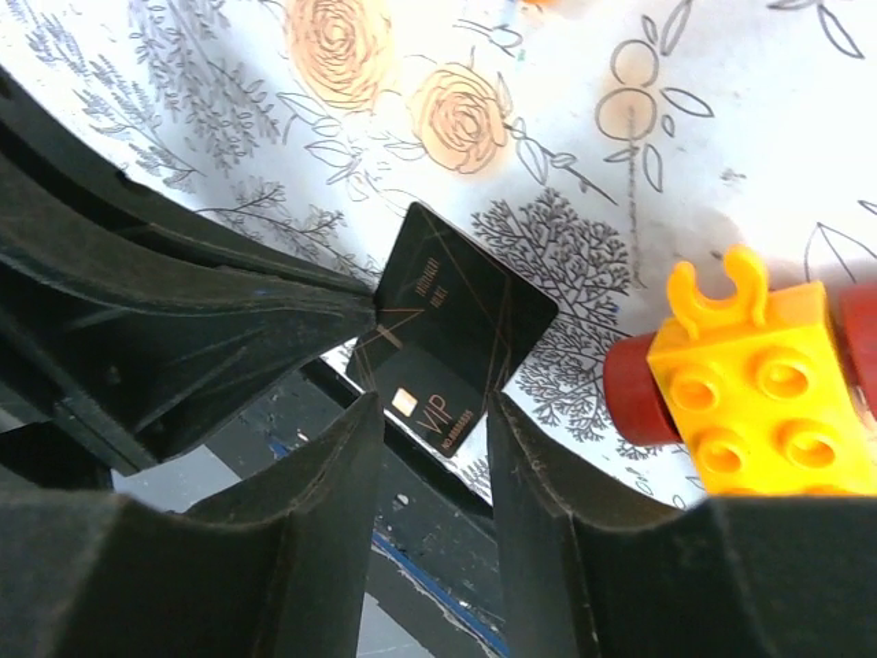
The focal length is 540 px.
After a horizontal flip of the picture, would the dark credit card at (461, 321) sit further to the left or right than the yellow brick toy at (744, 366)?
right
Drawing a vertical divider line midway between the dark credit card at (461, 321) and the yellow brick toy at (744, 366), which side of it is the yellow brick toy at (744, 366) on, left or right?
right
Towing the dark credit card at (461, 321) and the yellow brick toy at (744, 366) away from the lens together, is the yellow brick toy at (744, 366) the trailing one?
yes
